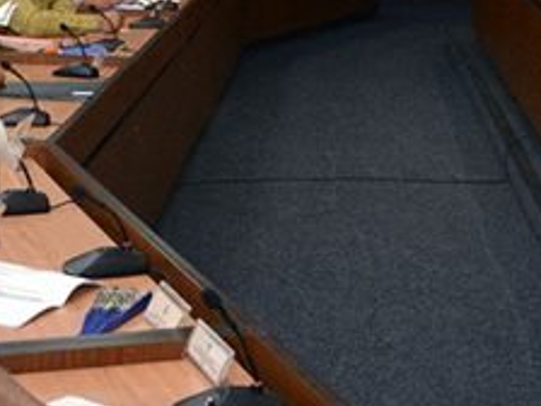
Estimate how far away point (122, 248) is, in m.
2.398
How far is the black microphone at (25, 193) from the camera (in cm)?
278.3
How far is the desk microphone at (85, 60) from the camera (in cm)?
433.6
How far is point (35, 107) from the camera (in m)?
3.663
